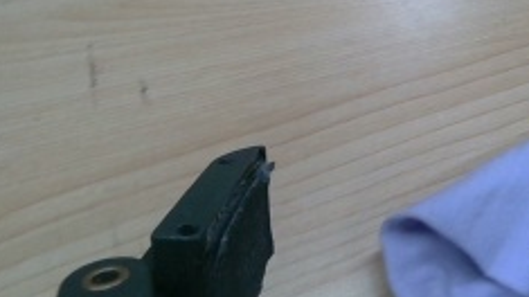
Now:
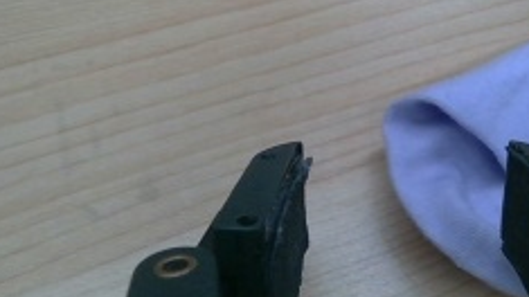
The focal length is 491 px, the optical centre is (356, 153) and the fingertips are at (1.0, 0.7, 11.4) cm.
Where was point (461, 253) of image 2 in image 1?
out of view
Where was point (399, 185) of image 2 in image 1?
[394, 284]
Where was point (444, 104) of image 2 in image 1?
[428, 219]
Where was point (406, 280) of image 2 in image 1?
out of view
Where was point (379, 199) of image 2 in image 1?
[378, 295]
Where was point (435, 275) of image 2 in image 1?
out of view
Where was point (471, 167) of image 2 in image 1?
[454, 266]
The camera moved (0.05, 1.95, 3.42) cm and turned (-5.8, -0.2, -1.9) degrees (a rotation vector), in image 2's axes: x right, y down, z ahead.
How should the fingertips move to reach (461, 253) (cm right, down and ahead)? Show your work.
Same point in image 1: out of view, so can't triangulate
Estimated depth ≈ 10.0 cm
Right of the camera = (x − centre x) × depth / focal length = (461 − 356) × 10.0 / 491 = 2.1 cm
Down from the camera = (y − centre y) × depth / focal length = (253 − 153) × 10.0 / 491 = 2.0 cm
Offset = (right, down, depth) − fingertips = (2.1, 2.0, 10.0) − (1.0, 0.7, 11.4) = (1.1, 1.3, -1.4) cm
Would closing now pinch that exact spot? yes
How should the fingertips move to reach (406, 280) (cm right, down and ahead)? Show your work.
Same point in image 1: out of view, so can't triangulate
Estimated depth ≈ 13.3 cm
Right of the camera = (x − centre x) × depth / focal length = (406 − 356) × 13.3 / 491 = 1.4 cm
Down from the camera = (y − centre y) × depth / focal length = (280 − 153) × 13.3 / 491 = 3.4 cm
Offset = (right, down, depth) − fingertips = (1.4, 3.4, 13.3) − (1.0, 0.7, 11.4) = (0.4, 2.7, 1.9) cm
Would closing now pinch that exact spot? no
